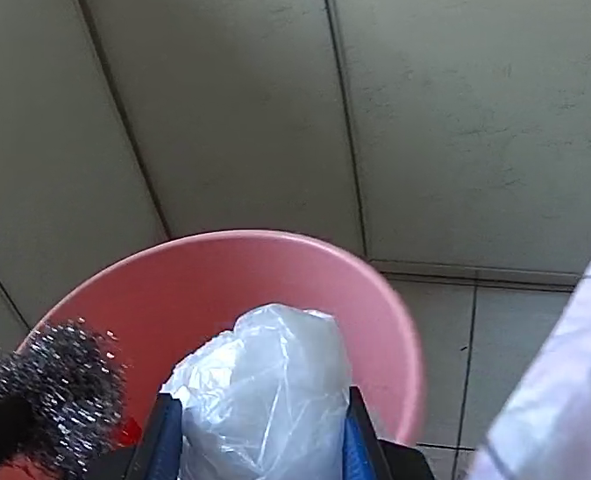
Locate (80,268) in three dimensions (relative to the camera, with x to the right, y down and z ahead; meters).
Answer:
(-0.334, 0.042, 0.793)

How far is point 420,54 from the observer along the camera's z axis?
672mm

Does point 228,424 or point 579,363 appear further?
point 579,363

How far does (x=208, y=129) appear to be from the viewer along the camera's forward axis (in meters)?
0.847

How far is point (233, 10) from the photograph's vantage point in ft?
2.304

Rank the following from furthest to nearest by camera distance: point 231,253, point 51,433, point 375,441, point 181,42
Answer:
point 181,42, point 231,253, point 51,433, point 375,441

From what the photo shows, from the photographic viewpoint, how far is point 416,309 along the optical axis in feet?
2.983

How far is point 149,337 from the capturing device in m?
0.345

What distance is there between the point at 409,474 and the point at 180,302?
0.274 meters

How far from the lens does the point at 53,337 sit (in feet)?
0.603

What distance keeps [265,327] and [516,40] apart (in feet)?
2.091

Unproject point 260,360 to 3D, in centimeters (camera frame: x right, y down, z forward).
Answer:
(-0.7, 2.6, 11.6)

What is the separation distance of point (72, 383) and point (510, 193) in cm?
72.1

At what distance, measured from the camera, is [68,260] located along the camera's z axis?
765 mm

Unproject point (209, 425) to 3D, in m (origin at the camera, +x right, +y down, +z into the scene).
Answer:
(-0.019, 0.041, 0.113)

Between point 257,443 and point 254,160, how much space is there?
774 mm

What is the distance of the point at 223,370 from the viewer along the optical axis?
118 mm

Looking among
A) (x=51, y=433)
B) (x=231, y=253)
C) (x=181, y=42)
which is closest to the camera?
(x=51, y=433)

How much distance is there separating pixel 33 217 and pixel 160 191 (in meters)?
0.301

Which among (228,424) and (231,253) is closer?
(228,424)

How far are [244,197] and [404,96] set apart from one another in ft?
1.099

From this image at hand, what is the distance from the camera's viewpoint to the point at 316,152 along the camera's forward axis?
0.818 metres

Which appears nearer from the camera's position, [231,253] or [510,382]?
[231,253]
